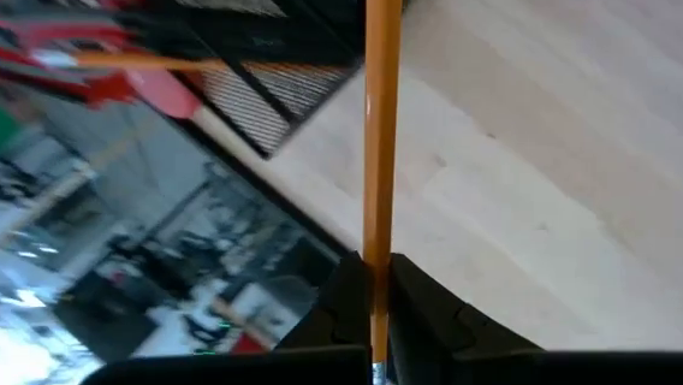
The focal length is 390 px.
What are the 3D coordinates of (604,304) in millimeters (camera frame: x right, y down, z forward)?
(198, 85, 289)

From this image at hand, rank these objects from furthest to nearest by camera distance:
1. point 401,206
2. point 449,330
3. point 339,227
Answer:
point 339,227
point 401,206
point 449,330

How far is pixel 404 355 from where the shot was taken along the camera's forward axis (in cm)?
8.0

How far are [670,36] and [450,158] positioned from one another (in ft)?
0.464

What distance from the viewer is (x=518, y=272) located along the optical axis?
32.7 cm

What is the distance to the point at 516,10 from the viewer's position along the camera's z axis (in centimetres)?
18.6

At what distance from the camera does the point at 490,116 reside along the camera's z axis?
0.237m

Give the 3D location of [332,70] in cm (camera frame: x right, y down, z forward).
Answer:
(-0.5, -7.3, 23.6)

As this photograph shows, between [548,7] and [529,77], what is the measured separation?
3.7 cm

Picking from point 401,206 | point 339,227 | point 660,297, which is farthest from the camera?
point 339,227

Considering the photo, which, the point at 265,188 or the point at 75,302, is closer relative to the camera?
the point at 265,188

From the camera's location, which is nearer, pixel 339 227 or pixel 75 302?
pixel 339 227

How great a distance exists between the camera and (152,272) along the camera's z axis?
2.926 m

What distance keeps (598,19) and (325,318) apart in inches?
7.09

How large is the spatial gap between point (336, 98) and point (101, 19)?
0.550 feet

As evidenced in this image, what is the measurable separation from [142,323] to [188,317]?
1.020 ft

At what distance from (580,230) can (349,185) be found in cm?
20.8

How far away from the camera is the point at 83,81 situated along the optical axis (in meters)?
0.382

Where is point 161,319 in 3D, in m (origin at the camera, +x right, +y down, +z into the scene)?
(-1.314, 0.927, 2.807)

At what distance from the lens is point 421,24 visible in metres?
0.222

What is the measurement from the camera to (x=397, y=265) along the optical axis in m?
0.096

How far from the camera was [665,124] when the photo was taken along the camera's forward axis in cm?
18.0

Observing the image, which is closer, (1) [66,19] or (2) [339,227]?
(1) [66,19]
